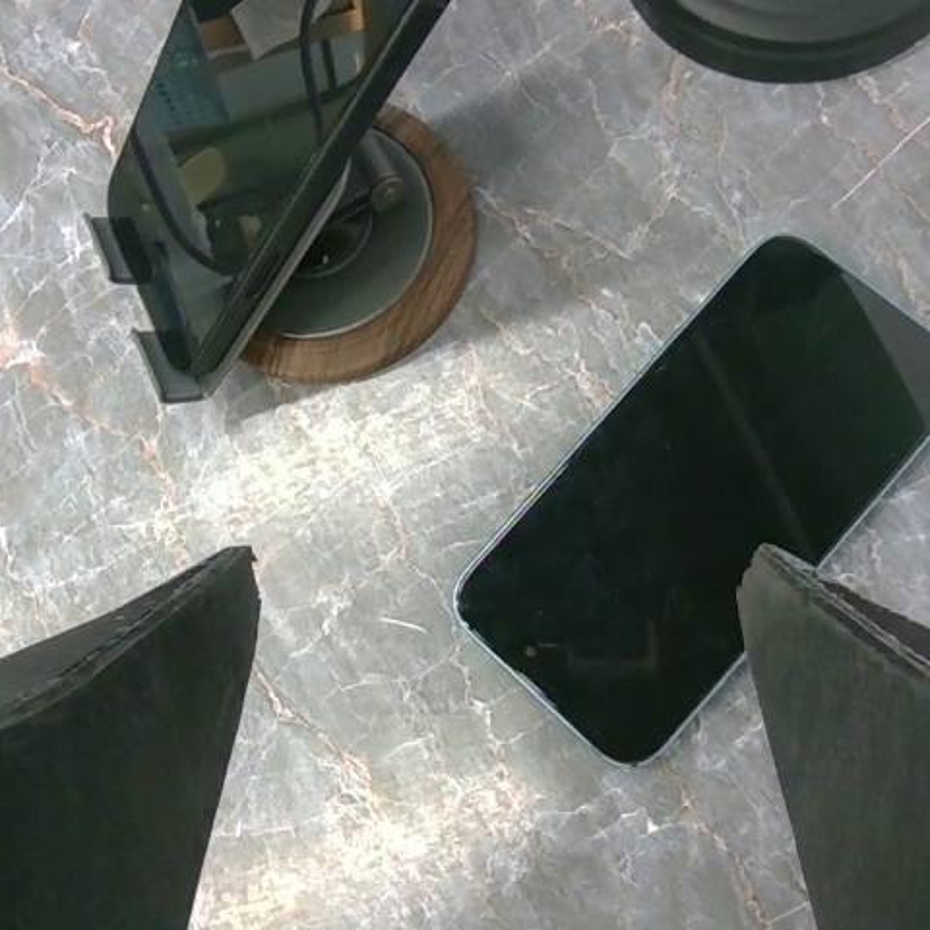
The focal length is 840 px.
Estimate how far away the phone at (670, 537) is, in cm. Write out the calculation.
Real size ≈ 14.4 cm
Edges: (537, 690), (882, 297)
Size in the image = √((882 - 537)² + (690 - 297)²) = 523 px
Depth = focal length × real size / size in the image = 840 × 14.4 / 523 = 23.1 cm
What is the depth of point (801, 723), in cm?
11.9
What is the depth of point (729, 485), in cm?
22.9
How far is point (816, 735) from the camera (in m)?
0.113
